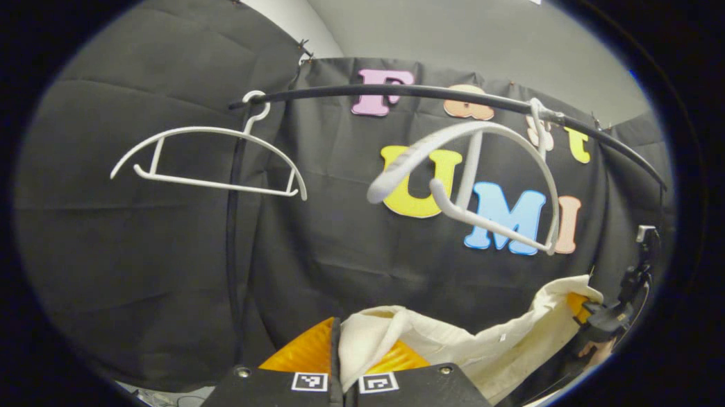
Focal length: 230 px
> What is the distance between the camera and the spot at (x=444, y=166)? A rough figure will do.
0.93 m
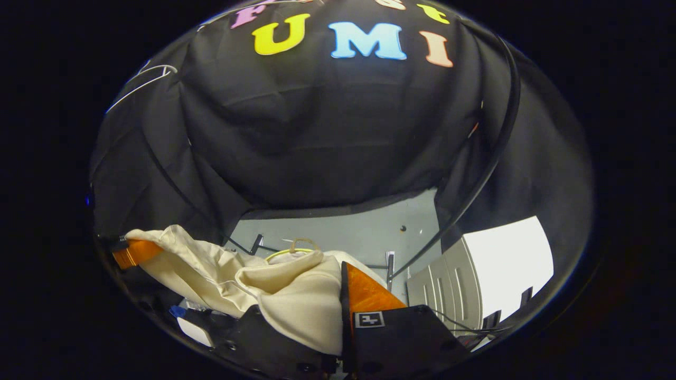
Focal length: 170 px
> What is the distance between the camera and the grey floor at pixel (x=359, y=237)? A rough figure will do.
1.10 m
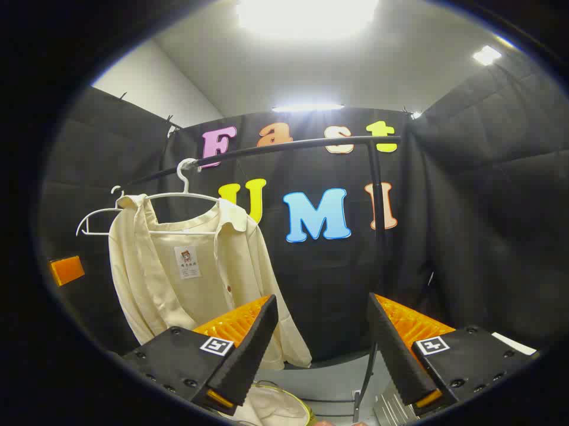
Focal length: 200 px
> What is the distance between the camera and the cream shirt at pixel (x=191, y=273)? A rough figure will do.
0.38 m
